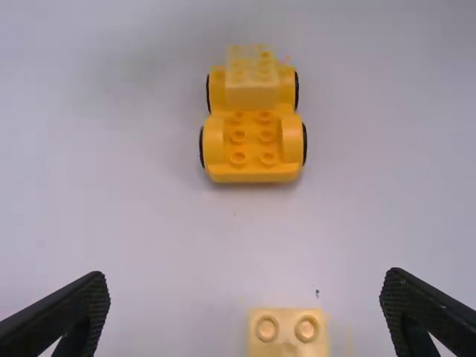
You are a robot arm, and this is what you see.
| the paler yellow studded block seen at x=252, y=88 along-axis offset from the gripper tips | 0.11 metres |
